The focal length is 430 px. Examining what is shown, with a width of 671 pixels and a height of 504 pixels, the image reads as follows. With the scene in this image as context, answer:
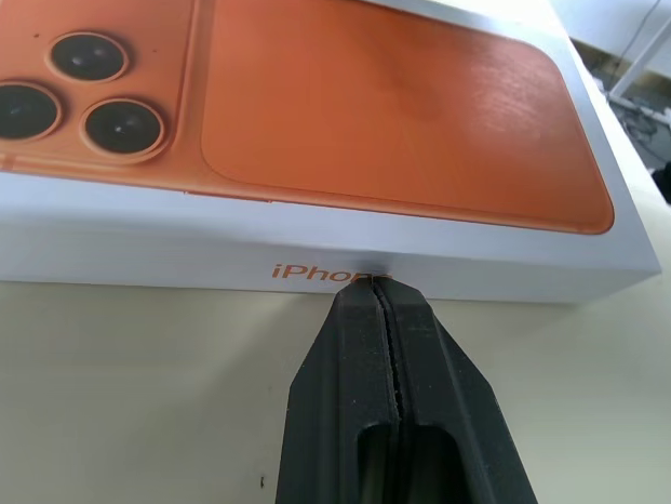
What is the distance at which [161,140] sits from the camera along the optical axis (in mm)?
83

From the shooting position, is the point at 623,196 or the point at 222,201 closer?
the point at 222,201

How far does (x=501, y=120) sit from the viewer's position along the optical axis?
0.120 meters

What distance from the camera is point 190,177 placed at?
8.2cm

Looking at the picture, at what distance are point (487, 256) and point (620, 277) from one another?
0.148 feet

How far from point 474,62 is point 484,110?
0.021 meters

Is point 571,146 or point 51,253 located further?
point 571,146

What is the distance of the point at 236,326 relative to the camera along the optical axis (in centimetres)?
10.2

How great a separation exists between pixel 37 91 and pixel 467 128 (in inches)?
3.85

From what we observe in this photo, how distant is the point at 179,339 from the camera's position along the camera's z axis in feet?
0.319

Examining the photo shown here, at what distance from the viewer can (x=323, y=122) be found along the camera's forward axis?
9.7 cm

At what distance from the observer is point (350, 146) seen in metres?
0.096

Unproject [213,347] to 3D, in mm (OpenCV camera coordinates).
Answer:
(-28, 22, 98)

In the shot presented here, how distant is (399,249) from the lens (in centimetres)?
8.9

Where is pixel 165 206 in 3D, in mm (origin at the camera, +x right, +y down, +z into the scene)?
(-32, -9, 80)

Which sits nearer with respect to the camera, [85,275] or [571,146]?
[85,275]

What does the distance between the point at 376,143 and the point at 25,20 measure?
3.08 inches

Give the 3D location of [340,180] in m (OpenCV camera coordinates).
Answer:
(0.001, -0.015, 0.091)

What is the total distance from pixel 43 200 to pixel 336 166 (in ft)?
0.182

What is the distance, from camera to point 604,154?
127 millimetres
